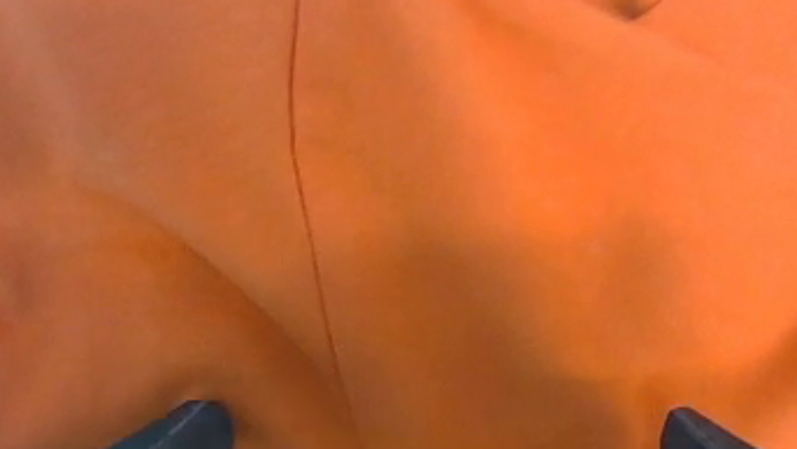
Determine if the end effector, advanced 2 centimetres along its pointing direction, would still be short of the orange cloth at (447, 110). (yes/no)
yes
